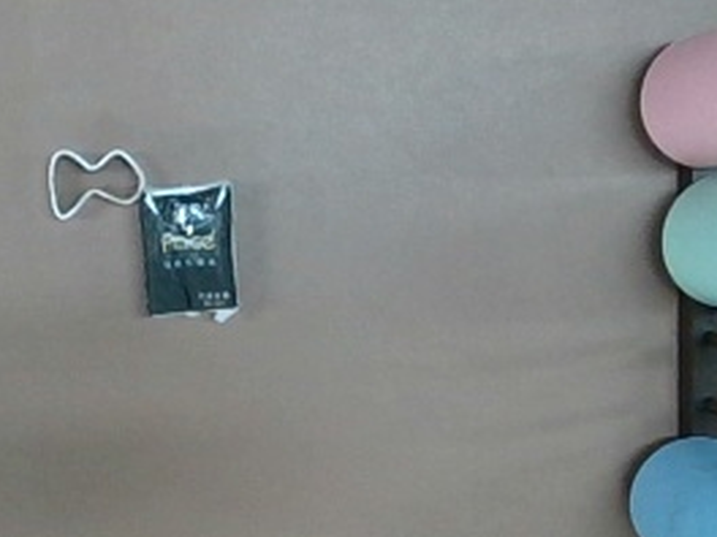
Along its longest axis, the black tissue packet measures 7.2 centimetres.
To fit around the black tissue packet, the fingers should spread 5.0 centimetres.
